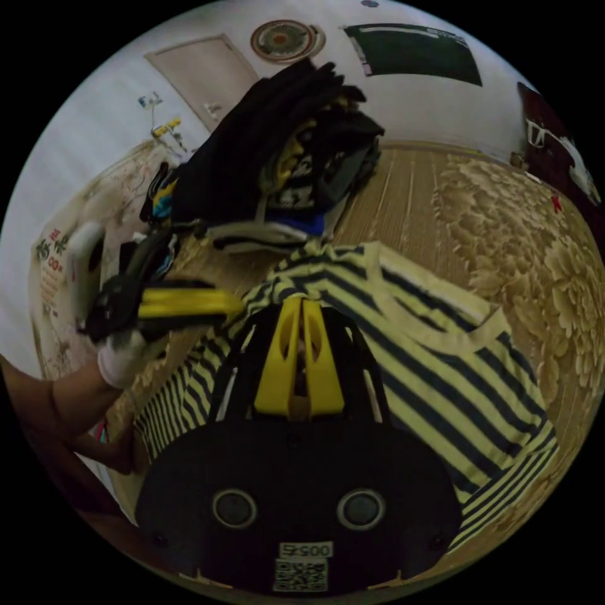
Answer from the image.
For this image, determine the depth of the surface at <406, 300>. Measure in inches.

11.0 in.

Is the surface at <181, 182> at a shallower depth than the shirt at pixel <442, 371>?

No.

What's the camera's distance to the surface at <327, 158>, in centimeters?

25.2 cm.

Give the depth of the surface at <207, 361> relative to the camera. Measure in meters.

0.401 m.

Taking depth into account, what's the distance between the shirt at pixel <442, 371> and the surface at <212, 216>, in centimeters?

54.4 cm.

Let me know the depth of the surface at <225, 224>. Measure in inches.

16.7 in.

